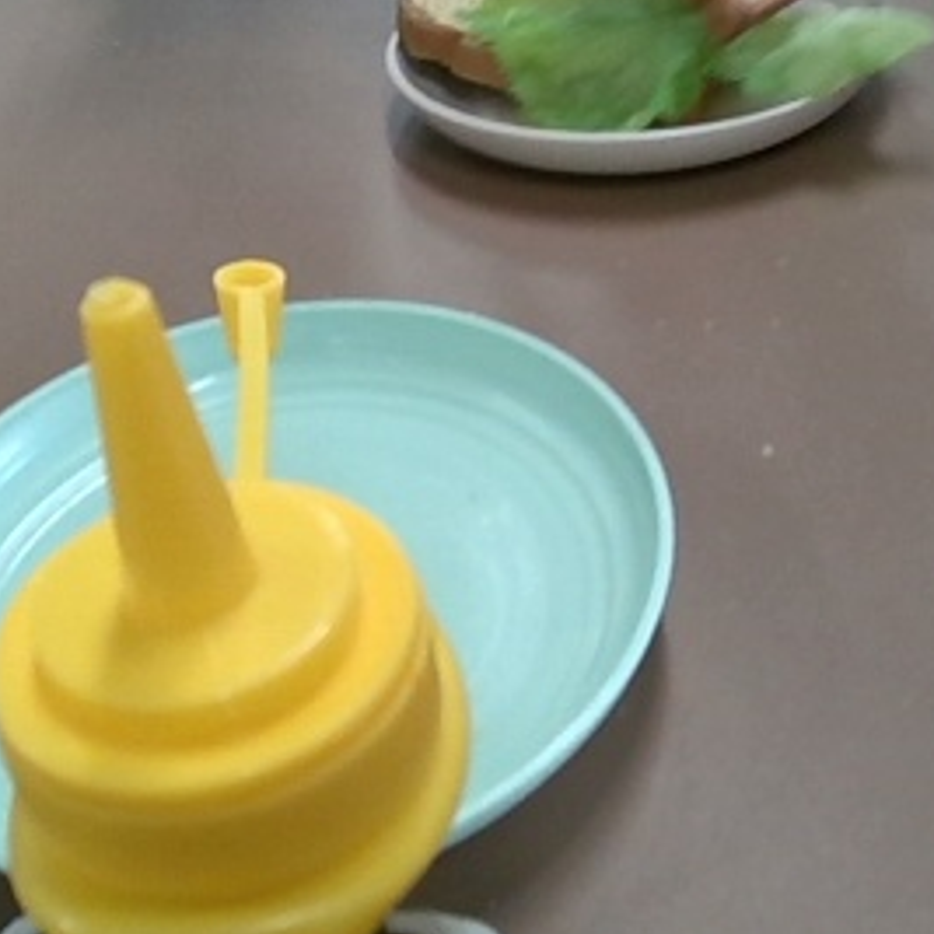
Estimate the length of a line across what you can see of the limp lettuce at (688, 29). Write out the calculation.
Actual size ≈ 16.0 cm
Edges: (489, 42), (922, 15)
Apparent size = √((922 − 489)² + (42 − 15)²) = 434 px
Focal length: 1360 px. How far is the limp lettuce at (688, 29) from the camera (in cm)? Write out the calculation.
Distance = focal length × actual size / apparent size = 1360 × 16.0 / 434 = 50.1 cm
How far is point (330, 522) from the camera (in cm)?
11.6
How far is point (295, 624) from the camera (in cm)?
10.7
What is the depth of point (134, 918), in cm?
10.5
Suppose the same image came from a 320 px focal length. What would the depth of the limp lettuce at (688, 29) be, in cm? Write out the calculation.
Distance = focal length × actual size / apparent size = 320 × 16.0 / 434 = 11.8 cm
